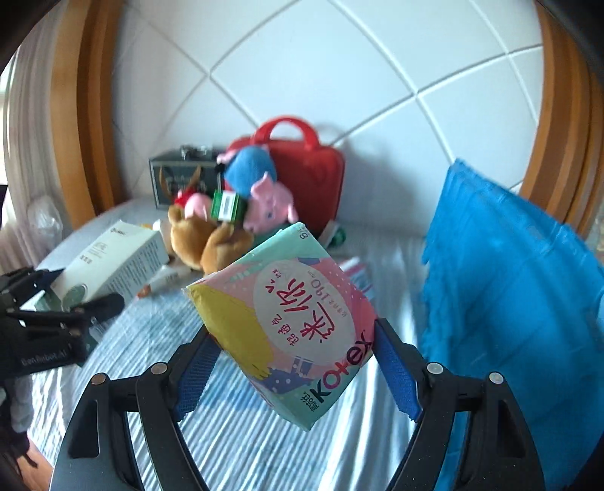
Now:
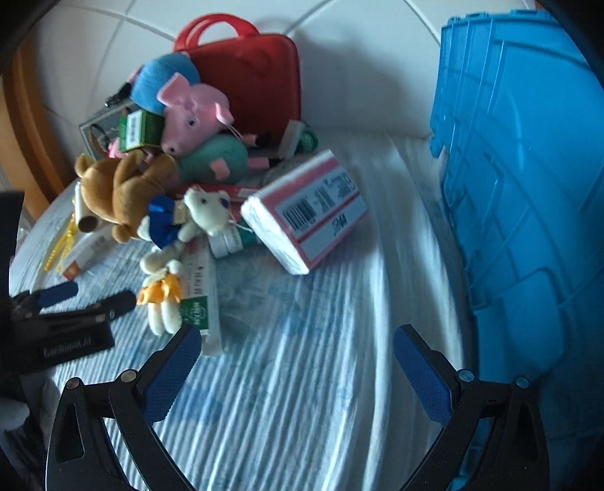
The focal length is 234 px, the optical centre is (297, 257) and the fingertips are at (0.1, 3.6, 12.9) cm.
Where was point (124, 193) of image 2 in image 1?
[218, 254]
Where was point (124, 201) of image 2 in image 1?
[218, 260]
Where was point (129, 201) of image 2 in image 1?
[222, 262]
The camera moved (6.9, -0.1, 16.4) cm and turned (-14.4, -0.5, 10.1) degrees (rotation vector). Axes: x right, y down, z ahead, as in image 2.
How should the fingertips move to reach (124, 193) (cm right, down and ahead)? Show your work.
Match in image 1: (218, 254)
Lens distortion: too large to triangulate
Estimated depth ≈ 21.7 cm
Right of the camera ≈ -20.8 cm
Down from the camera ≈ -7.7 cm
Offset = (right, down, depth) − fingertips = (-20.8, -7.7, 21.7) − (0.1, 3.6, 12.9) = (-20.9, -11.3, 8.8) cm
Between the fingers? no
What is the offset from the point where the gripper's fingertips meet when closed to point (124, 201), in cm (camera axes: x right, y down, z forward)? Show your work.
Match in image 1: (218, 260)
Lens distortion: too large to triangulate
Estimated depth ≈ 21.8 cm
Right of the camera ≈ -20.7 cm
Down from the camera ≈ -6.7 cm
Offset = (right, down, depth) − fingertips = (-20.7, -6.7, 21.8) − (0.1, 3.6, 12.9) = (-20.8, -10.3, 8.9) cm
Between the fingers? no
